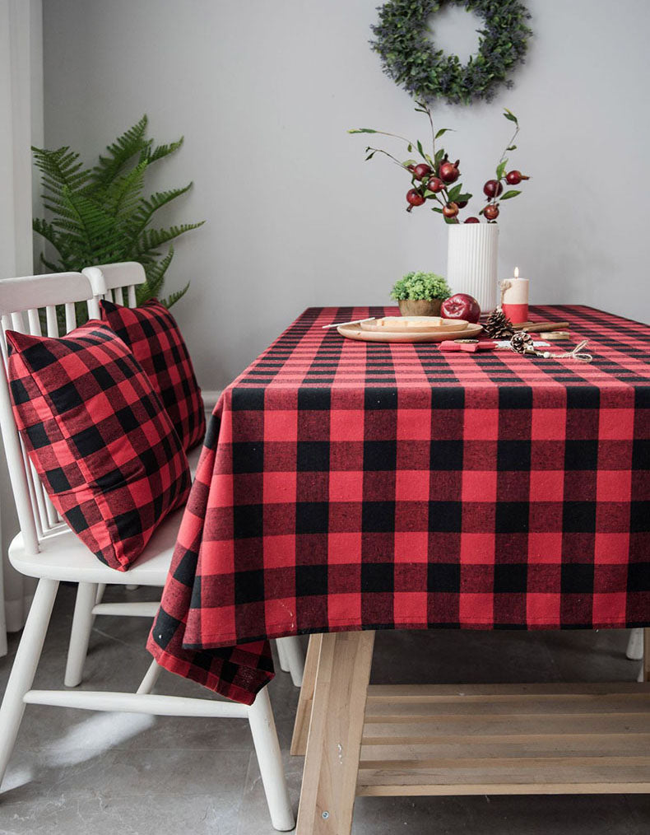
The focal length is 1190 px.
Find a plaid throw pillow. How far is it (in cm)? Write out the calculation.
Location: (97, 436)
Opposite edges: (50, 338), (145, 543)
Size in the image = √((145 − 50)² + (543 − 338)²) = 226 px
Physical size ≈ 41.2 cm
Distance = focal length × physical size ÷ size in the image = 1190 × 41.2 ÷ 226 = 216.9 cm
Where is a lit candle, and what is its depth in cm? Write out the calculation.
Location: (515, 298)
Opposite edges: (515, 267), (517, 324)
Size in the image = √((517 − 515)² + (324 − 267)²) = 57 px
Physical size ≈ 12.7 cm
Distance = focal length × physical size ÷ size in the image = 1190 × 12.7 ÷ 57 = 265.1 cm
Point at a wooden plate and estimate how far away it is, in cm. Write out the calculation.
Location: (410, 338)
Opposite edges: (341, 334), (480, 333)
Size in the image = √((480 − 341)² + (334 − 333)²) = 139 px
Physical size ≈ 27.4 cm
Distance = focal length × physical size ÷ size in the image = 1190 × 27.4 ÷ 139 = 234.6 cm
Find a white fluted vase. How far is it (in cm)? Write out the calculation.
Location: (474, 261)
Opposite edges: (469, 223), (481, 310)
Size in the image = √((481 − 469)² + (310 − 223)²) = 88 px
Physical size ≈ 21.3 cm
Distance = focal length × physical size ÷ size in the image = 1190 × 21.3 ÷ 88 = 288.0 cm
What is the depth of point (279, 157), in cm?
353.3
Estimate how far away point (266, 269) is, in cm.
361.0
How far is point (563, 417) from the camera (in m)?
1.877
